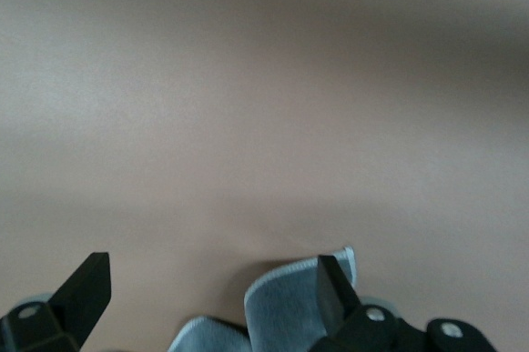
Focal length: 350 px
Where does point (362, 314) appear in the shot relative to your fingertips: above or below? below
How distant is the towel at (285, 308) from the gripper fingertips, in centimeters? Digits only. 16.0
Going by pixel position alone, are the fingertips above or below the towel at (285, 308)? above
